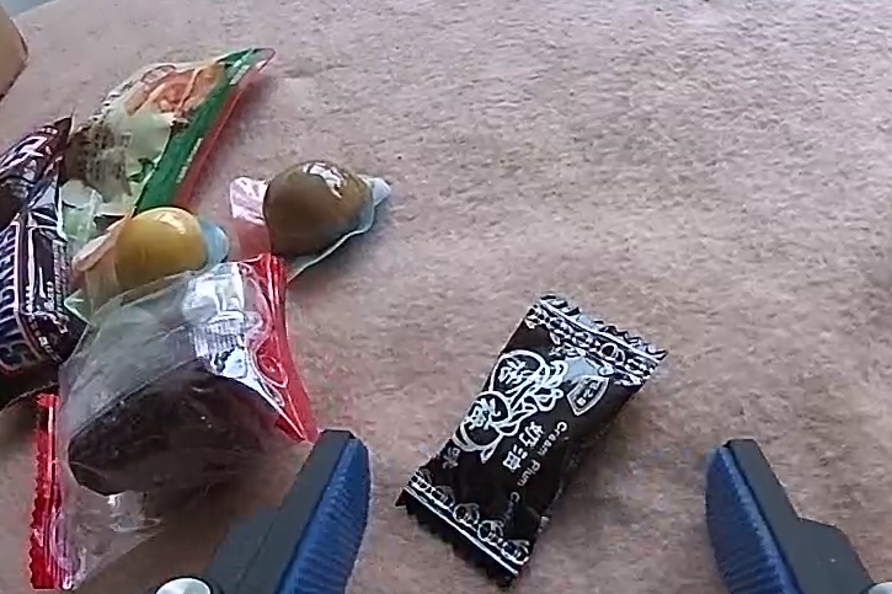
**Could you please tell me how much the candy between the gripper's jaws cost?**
I'm afraid the photo can't show what the candy cost.

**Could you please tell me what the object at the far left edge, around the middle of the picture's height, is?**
It appears to be a Snickers bar in a dark wrapper.

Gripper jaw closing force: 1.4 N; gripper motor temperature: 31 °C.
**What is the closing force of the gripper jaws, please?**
1.4 N

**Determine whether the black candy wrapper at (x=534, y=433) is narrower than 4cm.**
yes

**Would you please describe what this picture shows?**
A gripper with two blue-padded jaws is positioned around a small wrapped item on a pale, fuzzy surface, with several other packaged snacks clustered on the left.

